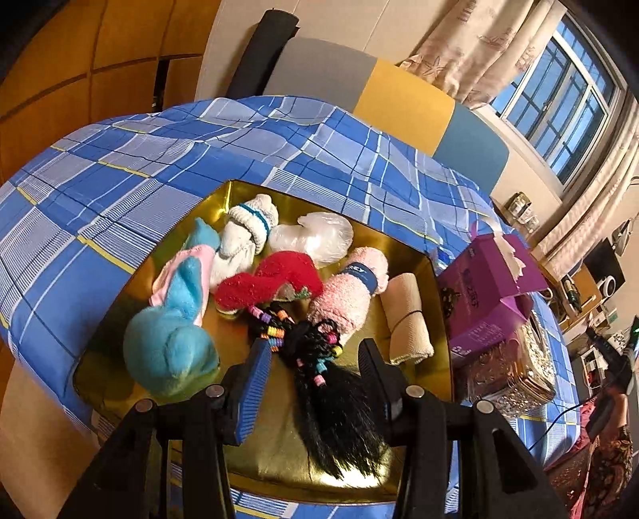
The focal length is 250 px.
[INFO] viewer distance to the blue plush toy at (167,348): 11.6 cm.
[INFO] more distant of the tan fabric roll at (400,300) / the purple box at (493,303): The tan fabric roll.
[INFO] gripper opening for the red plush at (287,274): 3.6 cm.
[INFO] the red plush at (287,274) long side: 8.4 cm.
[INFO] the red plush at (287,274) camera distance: 19.6 cm.
